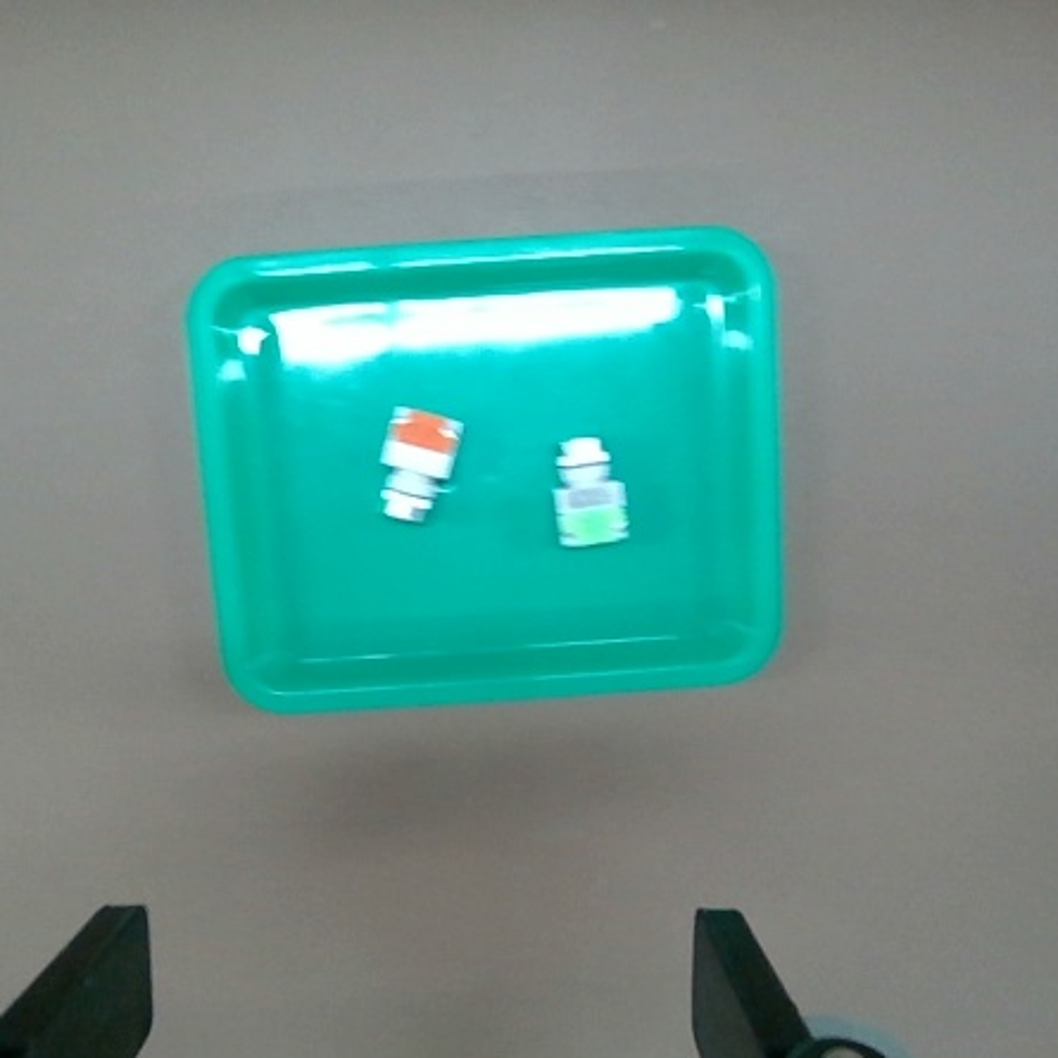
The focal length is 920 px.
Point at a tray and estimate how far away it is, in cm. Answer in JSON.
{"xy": [626, 338], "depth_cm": 54.7}
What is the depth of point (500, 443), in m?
0.556
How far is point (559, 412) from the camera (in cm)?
55.4
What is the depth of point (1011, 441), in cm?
55.9
